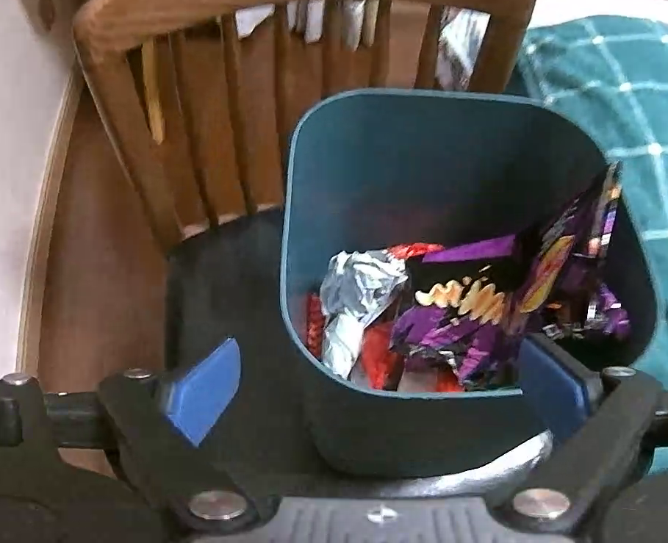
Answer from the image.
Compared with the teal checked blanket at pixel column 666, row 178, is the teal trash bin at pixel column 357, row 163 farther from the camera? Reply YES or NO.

NO

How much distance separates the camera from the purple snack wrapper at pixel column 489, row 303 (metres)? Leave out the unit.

0.401

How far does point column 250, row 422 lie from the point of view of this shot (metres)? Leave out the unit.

0.534

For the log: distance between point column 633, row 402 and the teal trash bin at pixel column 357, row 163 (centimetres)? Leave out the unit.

35.2

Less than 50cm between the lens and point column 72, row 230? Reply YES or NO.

NO

